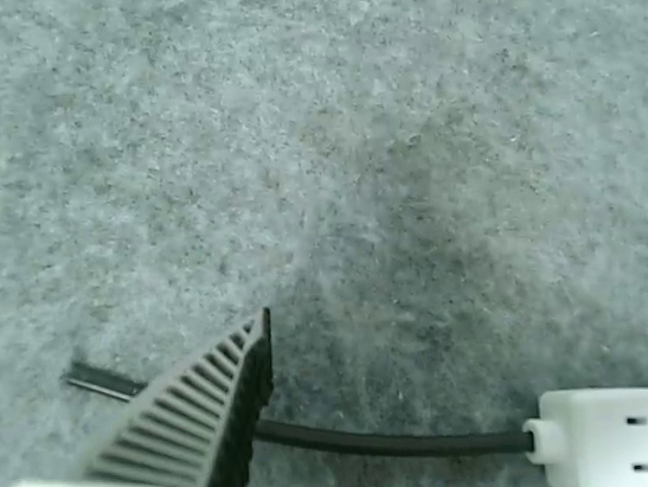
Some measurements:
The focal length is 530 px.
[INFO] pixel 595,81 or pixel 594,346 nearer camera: pixel 594,346
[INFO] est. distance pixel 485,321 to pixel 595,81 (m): 0.111
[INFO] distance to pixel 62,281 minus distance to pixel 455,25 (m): -0.053
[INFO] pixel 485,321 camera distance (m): 0.169
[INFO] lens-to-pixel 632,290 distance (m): 0.183
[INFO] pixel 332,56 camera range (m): 0.186
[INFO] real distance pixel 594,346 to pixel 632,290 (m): 0.026
